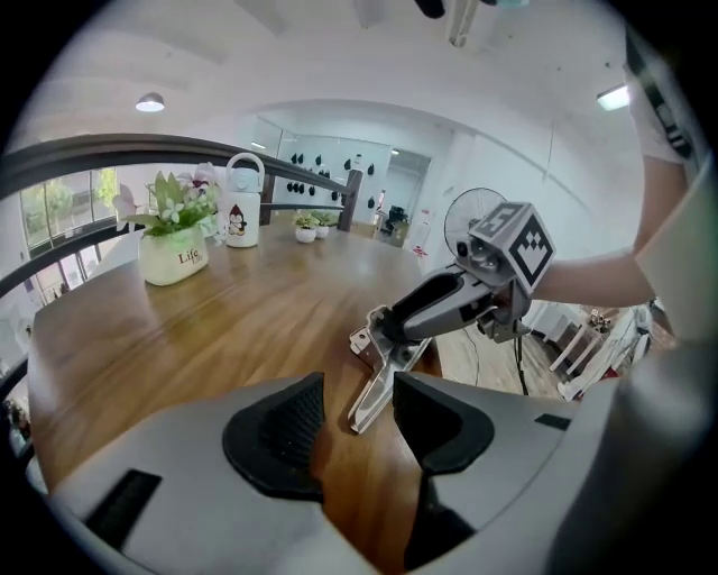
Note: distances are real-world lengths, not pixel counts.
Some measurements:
the point at <493, 172> to the point at <494, 221> dist: 2.335 metres
sensor-to-point at <321, 367> distance: 0.162 metres
the point at <493, 172> range from camera: 1.467 metres
the point at <338, 365> camera distance: 0.169 metres
the point at <494, 221> depth value: 0.158 metres
viewer distance to the point at <447, 294>: 0.175 metres
